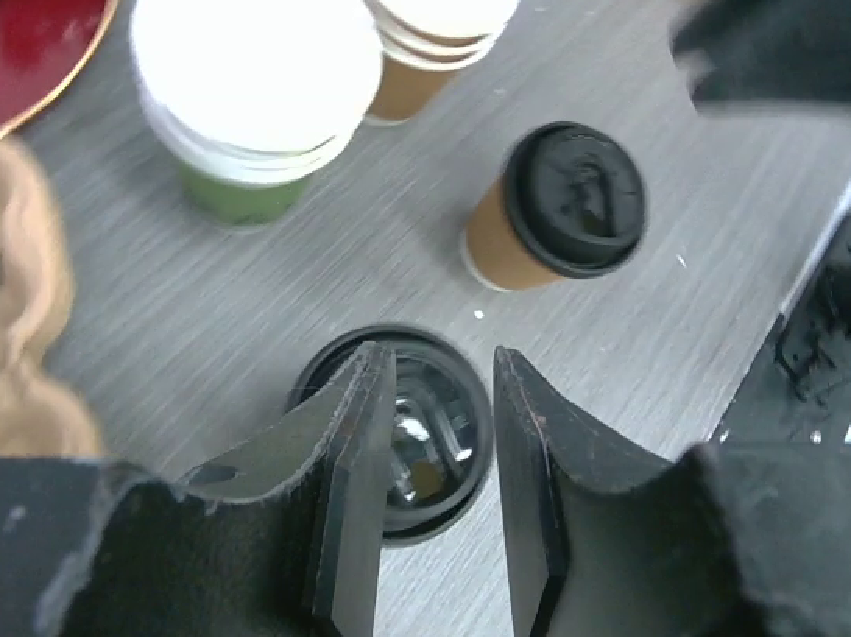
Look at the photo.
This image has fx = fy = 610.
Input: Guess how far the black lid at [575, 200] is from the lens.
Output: Approx. 32.3 centimeters.
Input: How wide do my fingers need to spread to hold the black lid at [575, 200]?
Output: Approx. 8.0 centimeters.
